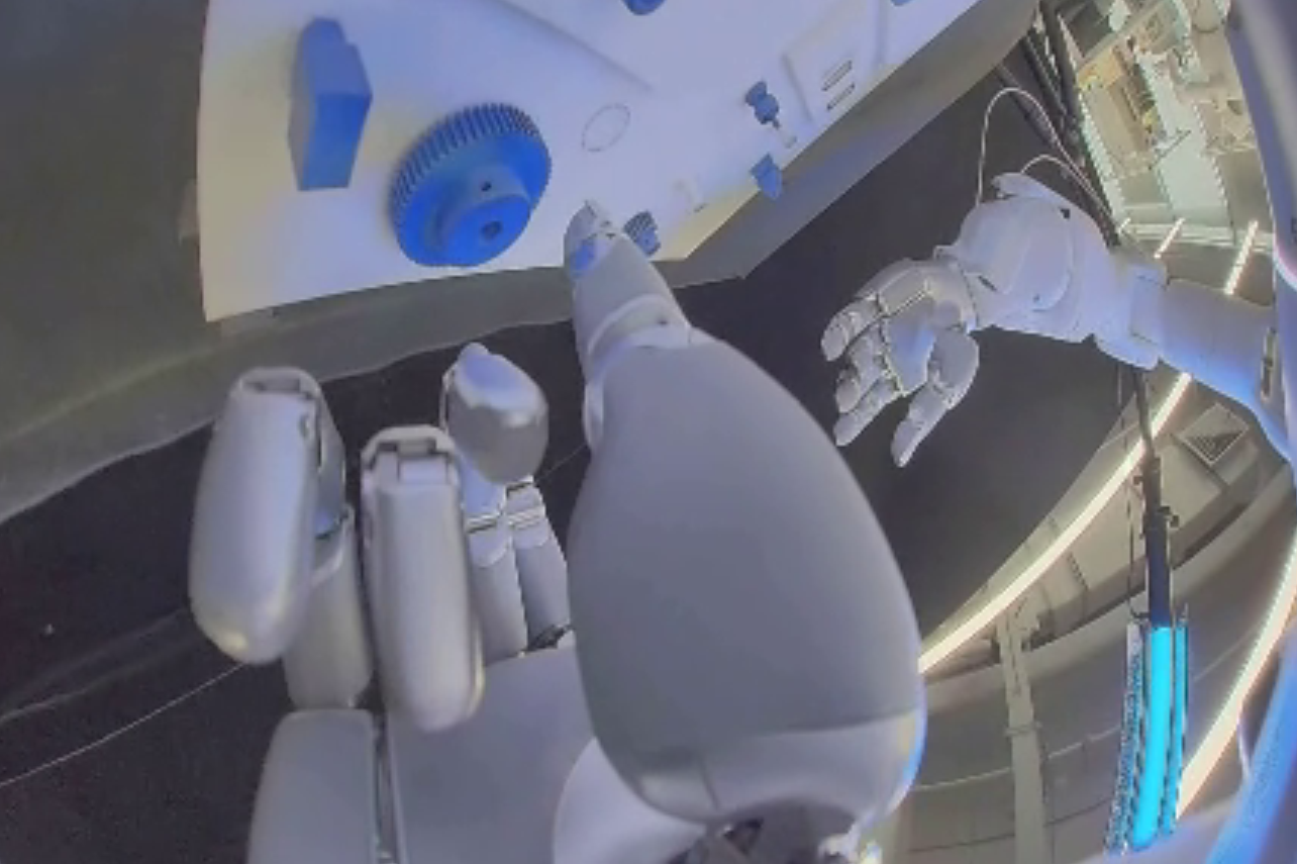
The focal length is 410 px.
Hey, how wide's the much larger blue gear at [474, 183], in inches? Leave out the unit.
2.2

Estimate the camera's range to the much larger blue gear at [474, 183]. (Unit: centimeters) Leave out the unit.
12.2

